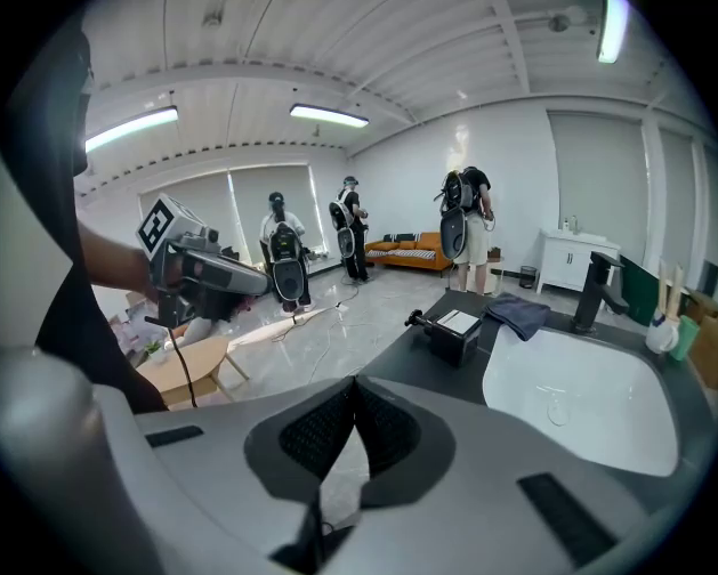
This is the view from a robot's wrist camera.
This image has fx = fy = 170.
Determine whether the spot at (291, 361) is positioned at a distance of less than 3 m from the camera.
Yes.
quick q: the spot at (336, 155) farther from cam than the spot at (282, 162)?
Yes.
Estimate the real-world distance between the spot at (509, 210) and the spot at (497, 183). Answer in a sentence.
The vector from the spot at (509, 210) to the spot at (497, 183) has a length of 0.45 m.
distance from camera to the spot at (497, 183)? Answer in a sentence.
Looking through the camera, the spot at (497, 183) is about 1.93 m away.
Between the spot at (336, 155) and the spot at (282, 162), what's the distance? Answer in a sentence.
The 3D distance between the spot at (336, 155) and the spot at (282, 162) comes to 1.33 m.
